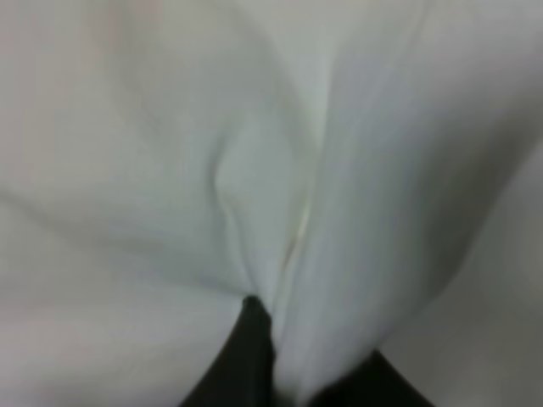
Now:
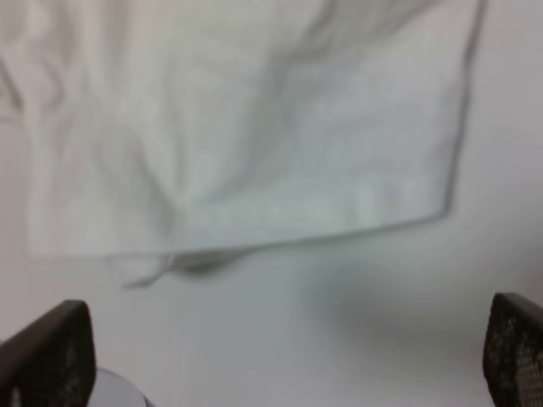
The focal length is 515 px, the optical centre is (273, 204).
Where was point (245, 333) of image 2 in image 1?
out of view
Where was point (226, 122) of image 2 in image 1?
out of view
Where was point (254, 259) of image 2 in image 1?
out of view
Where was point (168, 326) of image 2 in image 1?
out of view
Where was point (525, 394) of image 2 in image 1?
on the gripper
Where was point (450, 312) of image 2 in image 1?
out of view
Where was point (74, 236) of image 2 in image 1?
out of view
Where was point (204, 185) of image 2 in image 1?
out of view
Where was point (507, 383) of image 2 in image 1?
on the gripper
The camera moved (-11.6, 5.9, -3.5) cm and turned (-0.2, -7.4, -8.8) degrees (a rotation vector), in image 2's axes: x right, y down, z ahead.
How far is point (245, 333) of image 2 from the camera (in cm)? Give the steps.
In image 1: out of view, so can't triangulate
Depth ~ 30.4 cm
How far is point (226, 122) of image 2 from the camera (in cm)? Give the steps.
In image 1: out of view, so can't triangulate
Depth ~ 21.2 cm
